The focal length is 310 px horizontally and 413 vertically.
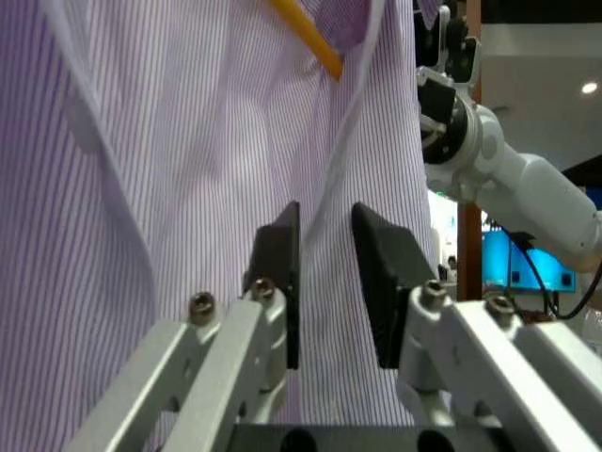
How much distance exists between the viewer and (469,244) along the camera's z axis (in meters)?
0.614
